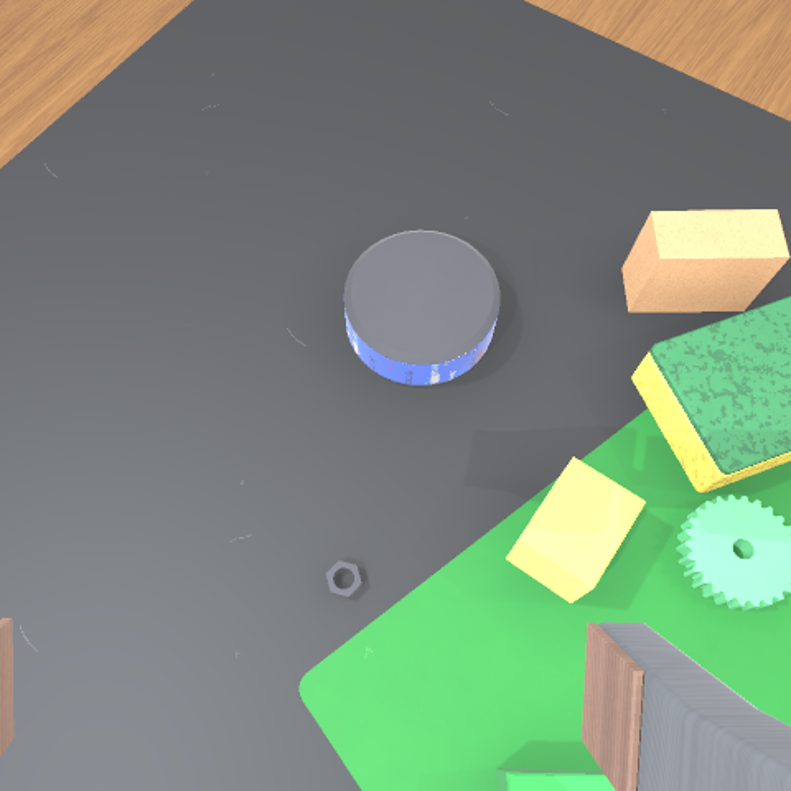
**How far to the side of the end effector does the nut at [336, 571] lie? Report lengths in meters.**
right 0.015 m

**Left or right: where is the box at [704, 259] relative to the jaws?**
right

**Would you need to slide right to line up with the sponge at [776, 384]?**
yes

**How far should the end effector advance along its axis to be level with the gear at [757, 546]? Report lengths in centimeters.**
22.3 cm

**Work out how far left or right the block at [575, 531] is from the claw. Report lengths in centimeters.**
right 12.1 cm

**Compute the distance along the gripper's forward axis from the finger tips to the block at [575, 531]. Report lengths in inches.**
8.0 in

